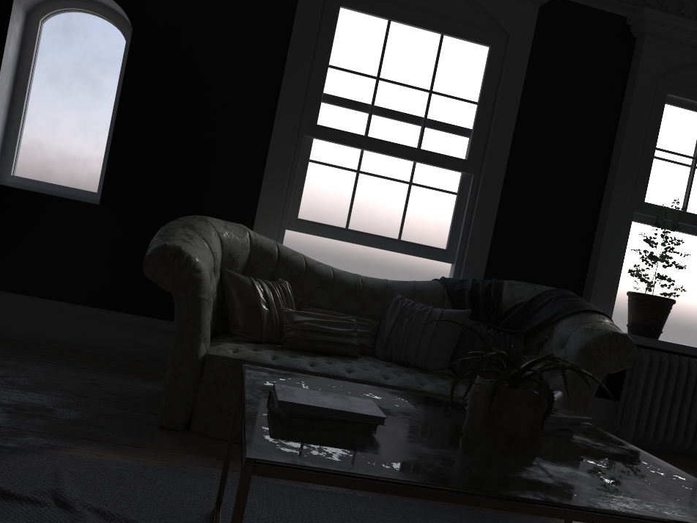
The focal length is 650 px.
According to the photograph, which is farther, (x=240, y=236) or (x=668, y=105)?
(x=668, y=105)

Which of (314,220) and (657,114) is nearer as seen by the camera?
(314,220)

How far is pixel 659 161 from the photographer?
542 centimetres

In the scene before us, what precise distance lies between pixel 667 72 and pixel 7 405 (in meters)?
5.34

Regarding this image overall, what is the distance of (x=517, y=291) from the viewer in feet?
14.6

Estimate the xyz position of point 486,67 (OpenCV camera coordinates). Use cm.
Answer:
(108, -152, 513)

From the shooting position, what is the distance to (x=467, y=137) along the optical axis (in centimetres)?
515

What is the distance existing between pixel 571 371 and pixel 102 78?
13.3ft

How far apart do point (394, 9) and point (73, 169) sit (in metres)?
2.77

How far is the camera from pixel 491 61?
5.13 m

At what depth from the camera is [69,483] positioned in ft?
7.80

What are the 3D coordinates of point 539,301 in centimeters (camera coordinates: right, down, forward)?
(126, 26, 428)

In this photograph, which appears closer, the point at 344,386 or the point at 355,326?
the point at 344,386

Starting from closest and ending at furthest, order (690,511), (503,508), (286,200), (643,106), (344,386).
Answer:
(503,508)
(690,511)
(344,386)
(286,200)
(643,106)

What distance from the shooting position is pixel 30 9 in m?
4.95

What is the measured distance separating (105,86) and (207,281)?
252 cm

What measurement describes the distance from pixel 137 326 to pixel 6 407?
171 centimetres

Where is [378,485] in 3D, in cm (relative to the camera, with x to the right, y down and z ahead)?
(7, 49, 141)

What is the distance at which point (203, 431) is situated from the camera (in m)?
3.32

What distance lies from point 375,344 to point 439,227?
134 centimetres

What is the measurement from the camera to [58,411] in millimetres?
3248

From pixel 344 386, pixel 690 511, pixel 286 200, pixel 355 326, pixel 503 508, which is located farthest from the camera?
pixel 286 200

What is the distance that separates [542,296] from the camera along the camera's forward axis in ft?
14.1
